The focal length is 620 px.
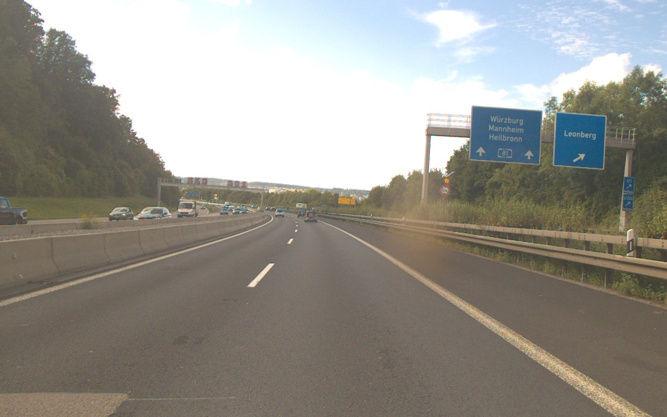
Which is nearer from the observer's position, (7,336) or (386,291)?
(7,336)

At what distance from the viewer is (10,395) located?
5222 millimetres

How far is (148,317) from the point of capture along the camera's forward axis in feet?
29.6

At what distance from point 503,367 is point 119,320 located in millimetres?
5362

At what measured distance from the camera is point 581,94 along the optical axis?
6091cm

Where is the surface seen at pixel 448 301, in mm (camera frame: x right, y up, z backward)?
(2026, -1557, -10920)

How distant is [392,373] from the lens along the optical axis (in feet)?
19.6

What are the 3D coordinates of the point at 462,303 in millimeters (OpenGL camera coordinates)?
(2217, -1569, -10688)

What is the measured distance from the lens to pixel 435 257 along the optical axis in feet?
72.5

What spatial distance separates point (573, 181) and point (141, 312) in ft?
182

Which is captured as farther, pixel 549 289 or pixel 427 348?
pixel 549 289

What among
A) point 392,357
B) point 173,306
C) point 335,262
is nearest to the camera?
point 392,357

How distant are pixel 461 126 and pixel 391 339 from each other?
42.6m

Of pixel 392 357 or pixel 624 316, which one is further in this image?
pixel 624 316

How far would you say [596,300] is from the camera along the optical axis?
1138 centimetres

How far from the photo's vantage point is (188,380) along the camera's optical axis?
572 centimetres

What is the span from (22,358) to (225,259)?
13.4m

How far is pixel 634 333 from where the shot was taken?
8.13 metres

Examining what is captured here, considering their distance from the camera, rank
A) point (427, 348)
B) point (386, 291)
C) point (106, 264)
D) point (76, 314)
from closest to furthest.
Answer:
point (427, 348) < point (76, 314) < point (386, 291) < point (106, 264)

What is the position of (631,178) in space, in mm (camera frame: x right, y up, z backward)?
(23218, 2239, -48072)

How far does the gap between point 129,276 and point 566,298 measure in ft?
31.3

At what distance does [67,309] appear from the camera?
31.7 feet

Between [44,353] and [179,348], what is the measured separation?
139 cm
